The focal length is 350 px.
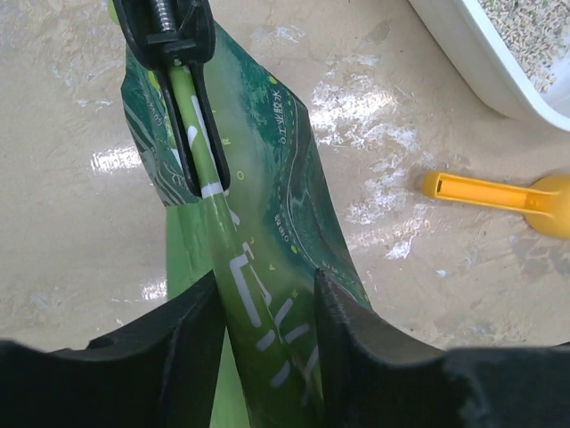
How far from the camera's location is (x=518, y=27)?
293 mm

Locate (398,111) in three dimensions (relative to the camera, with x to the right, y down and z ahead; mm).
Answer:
(94, -92, 302)

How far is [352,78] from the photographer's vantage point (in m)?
0.29

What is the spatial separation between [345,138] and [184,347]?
0.25 metres

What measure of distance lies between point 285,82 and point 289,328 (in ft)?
0.74

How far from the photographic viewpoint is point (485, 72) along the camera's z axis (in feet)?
0.83

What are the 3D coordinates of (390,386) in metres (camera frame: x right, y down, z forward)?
(0.014, 0.024, 0.048)

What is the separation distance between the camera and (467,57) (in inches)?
10.29

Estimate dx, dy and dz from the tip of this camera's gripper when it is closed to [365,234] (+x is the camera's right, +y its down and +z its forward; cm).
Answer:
(7.6, -0.9, 16.5)

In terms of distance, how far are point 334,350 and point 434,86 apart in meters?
0.29

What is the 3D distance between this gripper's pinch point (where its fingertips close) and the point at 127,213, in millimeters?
193

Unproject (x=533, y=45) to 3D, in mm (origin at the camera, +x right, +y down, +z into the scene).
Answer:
(211, -150, 299)

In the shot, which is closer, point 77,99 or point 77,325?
point 77,99

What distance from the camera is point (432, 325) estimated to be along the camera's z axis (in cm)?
33.2

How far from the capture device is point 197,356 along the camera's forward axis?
0.09m

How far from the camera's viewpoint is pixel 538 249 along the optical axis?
333 millimetres

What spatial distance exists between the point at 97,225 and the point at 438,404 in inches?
12.19

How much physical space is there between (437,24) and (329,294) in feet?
0.83

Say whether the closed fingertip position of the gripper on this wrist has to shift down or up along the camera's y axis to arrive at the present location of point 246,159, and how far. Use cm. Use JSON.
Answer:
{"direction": "up", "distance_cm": 4.7}

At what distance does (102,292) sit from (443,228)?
309 mm

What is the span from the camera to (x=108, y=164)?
0.28 metres

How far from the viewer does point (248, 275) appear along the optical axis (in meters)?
0.11

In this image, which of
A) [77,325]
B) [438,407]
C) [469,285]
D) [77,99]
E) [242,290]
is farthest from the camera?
[469,285]

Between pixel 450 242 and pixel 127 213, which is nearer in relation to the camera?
pixel 127 213

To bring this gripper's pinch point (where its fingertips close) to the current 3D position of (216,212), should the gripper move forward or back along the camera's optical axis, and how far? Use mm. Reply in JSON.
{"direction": "back", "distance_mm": 37}

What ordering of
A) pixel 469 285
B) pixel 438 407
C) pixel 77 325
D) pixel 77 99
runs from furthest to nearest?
pixel 469 285 > pixel 77 325 > pixel 77 99 > pixel 438 407

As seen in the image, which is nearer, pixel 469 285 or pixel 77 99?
pixel 77 99
